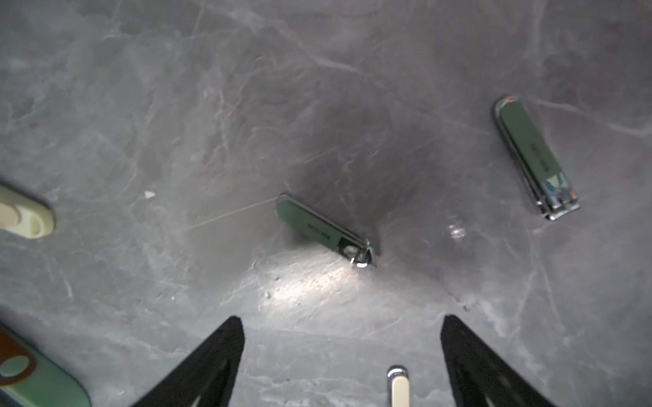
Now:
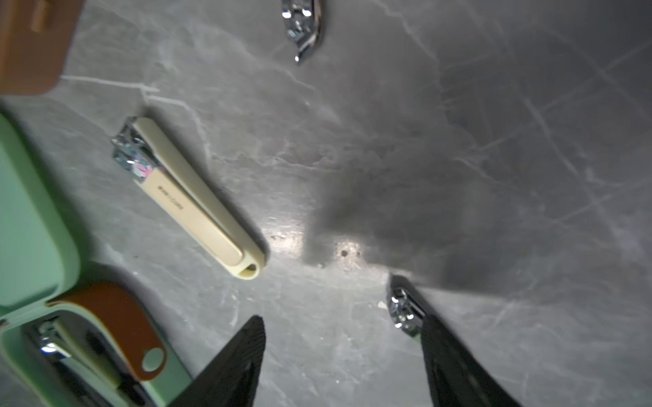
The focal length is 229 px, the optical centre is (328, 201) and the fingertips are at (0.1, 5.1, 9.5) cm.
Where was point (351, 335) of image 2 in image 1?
[149, 240]
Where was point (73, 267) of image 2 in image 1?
out of view
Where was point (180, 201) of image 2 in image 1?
out of view
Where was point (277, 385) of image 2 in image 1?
[137, 338]
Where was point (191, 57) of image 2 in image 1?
out of view
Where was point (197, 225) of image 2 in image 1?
out of view
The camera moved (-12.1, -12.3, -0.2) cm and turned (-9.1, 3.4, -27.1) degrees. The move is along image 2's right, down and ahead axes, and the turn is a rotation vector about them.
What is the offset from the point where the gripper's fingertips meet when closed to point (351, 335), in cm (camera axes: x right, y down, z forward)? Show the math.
Match in image 1: (149, 240)
Lens distortion: small
Without the rotation = (149, 240) rotated by (9.1, -3.4, 27.1) degrees = (134, 111)
Parallax in y = 111 - 335 = -224 px
Pixels from centre = 111 - 201 = -90 px
Depth = (focal length * move down - pixels from centre * move ahead) / parallax = (229 * (-12.3) - (-90) * (-0.2)) / (-224) = (-2816.7 - 18) / (-224) = -2834.7 / (-224) = 12.7 cm
Right of the camera ≈ 1.3 cm
Down from the camera ≈ 6.9 cm
From the fingertips = (right, down, depth) - fingertips = (1.3, 6.9, 12.7) - (0.1, 5.1, 9.5) = (1.2, 1.8, 3.2) cm
Would the fingertips close on that exact spot? no
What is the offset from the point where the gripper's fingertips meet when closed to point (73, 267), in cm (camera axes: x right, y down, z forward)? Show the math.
Match in image 1: out of view, so can't triangulate
Estimated depth ≈ 13.3 cm
Right of the camera ≈ -14.9 cm
Down from the camera ≈ 3.6 cm
From the fingertips = (right, down, depth) - fingertips = (-14.9, 3.6, 13.3) - (0.1, 5.1, 9.5) = (-15.0, -1.5, 3.8) cm
Would the fingertips close on that exact spot? no
